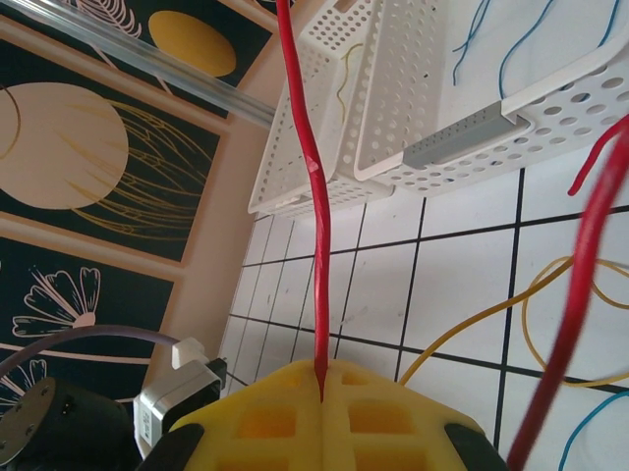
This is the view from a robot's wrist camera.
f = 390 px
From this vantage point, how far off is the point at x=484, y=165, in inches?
approx. 11.3 in

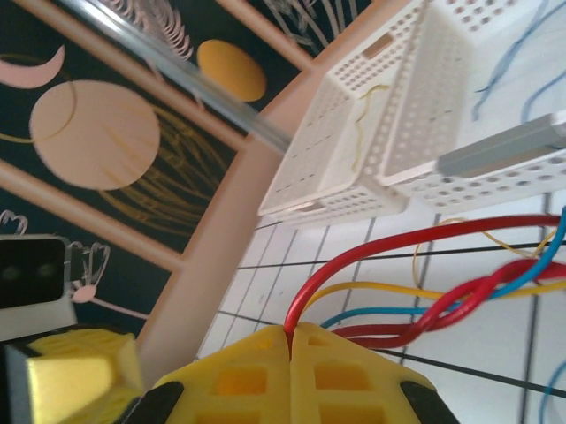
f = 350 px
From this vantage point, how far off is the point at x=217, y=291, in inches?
approx. 32.0 in

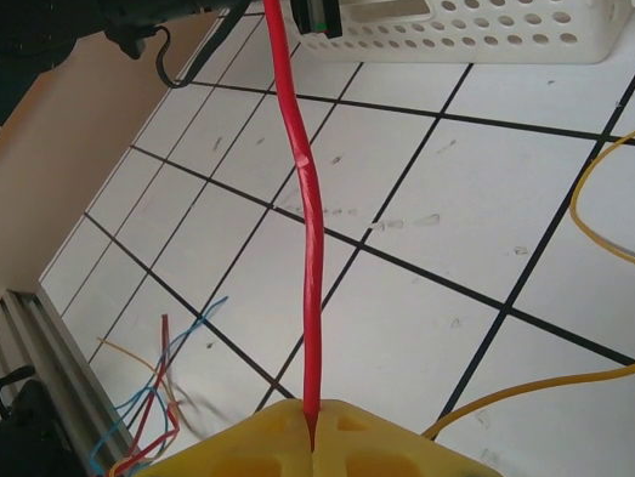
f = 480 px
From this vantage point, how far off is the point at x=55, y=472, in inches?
approx. 13.9 in

